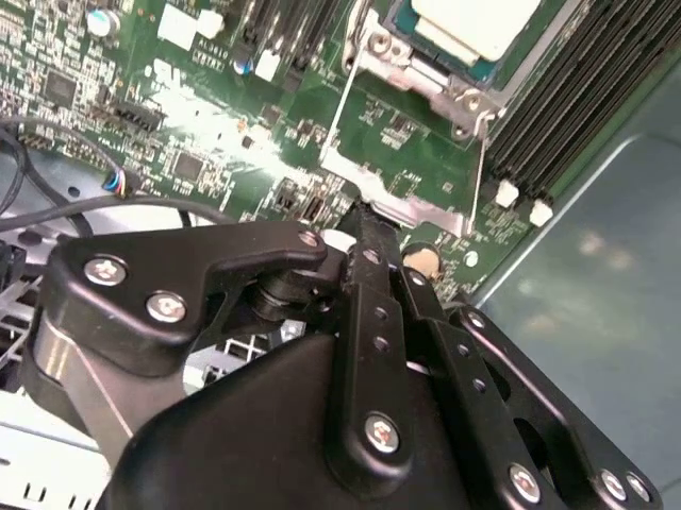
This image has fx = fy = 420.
What distance separates the cpu cover near (420, 77) from the camera? [centimetres] approx. 17.0 cm
For this image, determine the depth of the spot at pixel (88, 358). [centimetres] approx. 6.6 cm
Tell me the distance between the camera and the spot at pixel (657, 106). [centimetres] approx. 17.7 cm
distance from camera to the spot at pixel (576, 327)? [centimetres] approx. 19.4 cm
How far does the camera sit from the spot at pixel (427, 74)? [centimetres] approx. 17.0 cm
The spot at pixel (163, 116) and the spot at pixel (401, 279): which is further from the camera? the spot at pixel (163, 116)
